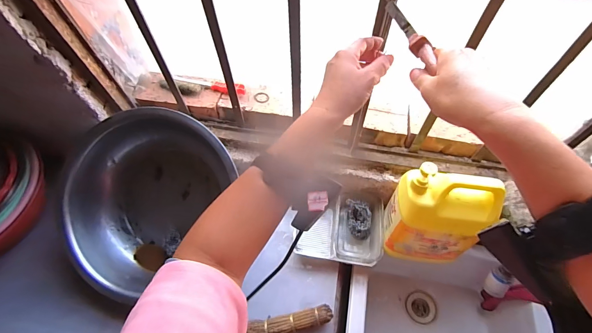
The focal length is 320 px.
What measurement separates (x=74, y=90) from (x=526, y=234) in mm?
790

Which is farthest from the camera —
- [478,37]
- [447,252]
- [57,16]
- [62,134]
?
[62,134]

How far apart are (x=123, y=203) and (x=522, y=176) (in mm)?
823

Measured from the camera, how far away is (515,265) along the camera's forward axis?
283 mm

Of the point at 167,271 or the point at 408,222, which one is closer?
the point at 167,271

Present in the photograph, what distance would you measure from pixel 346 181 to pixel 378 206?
0.386 feet

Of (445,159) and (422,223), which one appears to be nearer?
(422,223)

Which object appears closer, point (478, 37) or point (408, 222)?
point (478, 37)

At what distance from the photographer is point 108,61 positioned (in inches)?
29.22

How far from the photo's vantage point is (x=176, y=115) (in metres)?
0.687

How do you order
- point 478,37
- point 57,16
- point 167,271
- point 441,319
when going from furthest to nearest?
point 441,319 > point 57,16 > point 478,37 > point 167,271

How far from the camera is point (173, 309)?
264mm

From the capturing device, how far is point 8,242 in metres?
0.781

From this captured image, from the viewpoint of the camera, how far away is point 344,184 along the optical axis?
0.800 meters

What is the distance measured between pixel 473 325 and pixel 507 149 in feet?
2.704

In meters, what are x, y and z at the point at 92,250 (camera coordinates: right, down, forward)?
(-0.482, 0.199, 0.766)

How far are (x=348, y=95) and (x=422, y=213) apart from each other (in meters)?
0.363

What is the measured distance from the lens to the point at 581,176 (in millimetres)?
240

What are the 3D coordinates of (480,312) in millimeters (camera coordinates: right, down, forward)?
(509, 403, 893)

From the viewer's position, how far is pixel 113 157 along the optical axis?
782 millimetres

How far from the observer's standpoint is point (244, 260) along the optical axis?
0.348 metres

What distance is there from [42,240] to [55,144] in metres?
0.246

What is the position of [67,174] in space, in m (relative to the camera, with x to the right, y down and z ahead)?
(-0.519, 0.017, 0.736)
